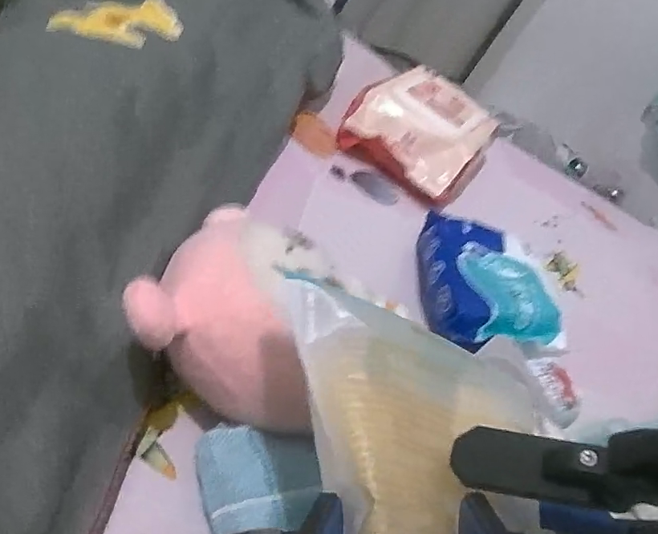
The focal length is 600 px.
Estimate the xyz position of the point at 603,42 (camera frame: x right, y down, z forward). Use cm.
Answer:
(94.0, -84.0, 187.7)

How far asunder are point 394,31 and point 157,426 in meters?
2.249

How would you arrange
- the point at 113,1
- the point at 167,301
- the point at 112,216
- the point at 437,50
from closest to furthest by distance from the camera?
the point at 167,301 → the point at 112,216 → the point at 113,1 → the point at 437,50

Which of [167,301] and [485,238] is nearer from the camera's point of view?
[167,301]

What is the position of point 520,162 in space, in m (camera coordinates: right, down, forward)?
(0.226, -0.131, 0.689)

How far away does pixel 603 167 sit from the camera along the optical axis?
78.82 inches

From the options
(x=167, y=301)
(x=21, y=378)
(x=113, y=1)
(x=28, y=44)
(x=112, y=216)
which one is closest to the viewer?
(x=21, y=378)

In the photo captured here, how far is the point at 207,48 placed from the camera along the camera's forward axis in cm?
35.4

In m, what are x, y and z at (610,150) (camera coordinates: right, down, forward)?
(1.032, -0.471, 2.048)

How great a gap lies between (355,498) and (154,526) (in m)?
0.104

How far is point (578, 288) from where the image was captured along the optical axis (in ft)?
1.696

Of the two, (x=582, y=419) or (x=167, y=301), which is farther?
(x=582, y=419)

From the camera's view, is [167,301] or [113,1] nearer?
[167,301]

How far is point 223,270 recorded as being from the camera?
0.762ft

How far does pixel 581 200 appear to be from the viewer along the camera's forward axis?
2.278ft

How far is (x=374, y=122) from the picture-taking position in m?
0.482

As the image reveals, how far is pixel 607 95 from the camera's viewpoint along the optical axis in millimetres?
1970

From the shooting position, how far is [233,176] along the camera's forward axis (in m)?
0.347

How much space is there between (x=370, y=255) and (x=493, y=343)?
118mm

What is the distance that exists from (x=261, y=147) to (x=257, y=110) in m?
0.027

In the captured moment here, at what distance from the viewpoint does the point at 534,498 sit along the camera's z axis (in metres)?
0.143

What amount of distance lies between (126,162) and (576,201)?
0.571 m

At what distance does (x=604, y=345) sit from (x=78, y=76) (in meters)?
0.439
